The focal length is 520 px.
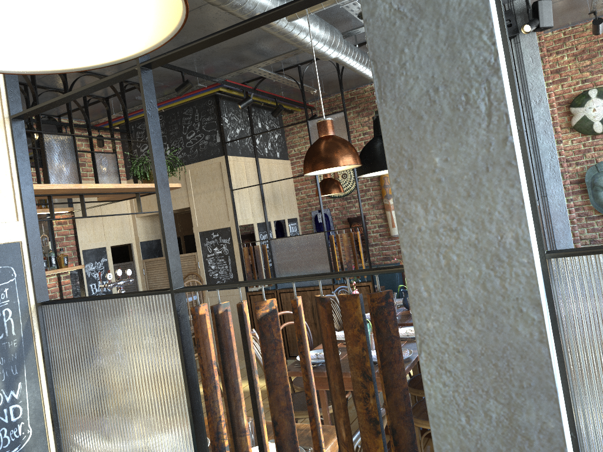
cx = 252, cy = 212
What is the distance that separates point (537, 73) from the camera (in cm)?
485

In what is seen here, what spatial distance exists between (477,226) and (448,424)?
0.38 metres

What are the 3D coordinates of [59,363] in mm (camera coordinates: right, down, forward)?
(-659, 518, 1781)

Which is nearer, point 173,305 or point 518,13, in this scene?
point 173,305

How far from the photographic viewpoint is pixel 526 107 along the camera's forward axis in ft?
16.1

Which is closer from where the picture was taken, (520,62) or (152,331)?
(152,331)

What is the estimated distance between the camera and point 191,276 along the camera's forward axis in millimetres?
6758

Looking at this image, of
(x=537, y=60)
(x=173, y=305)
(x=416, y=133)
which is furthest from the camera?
(x=537, y=60)

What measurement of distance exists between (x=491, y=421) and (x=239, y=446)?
708mm

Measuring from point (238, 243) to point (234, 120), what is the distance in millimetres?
1618

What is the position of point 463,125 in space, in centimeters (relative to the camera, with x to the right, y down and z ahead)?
(38, -16, 95)

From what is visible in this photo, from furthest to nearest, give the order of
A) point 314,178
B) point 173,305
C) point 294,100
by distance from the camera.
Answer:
point 314,178 > point 294,100 > point 173,305

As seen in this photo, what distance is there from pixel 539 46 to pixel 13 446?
632cm

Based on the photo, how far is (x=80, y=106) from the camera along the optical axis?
5608 mm

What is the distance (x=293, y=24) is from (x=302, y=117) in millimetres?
4168

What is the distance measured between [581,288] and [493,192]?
0.27 m

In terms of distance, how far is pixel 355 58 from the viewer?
4.76m

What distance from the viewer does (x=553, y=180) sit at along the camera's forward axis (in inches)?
190

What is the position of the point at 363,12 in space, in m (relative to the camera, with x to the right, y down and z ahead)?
(0.22, -0.40, 1.03)

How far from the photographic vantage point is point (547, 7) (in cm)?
467

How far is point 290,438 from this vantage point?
4.41ft

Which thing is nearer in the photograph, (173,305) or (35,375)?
(173,305)

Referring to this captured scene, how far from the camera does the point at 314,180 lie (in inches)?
304
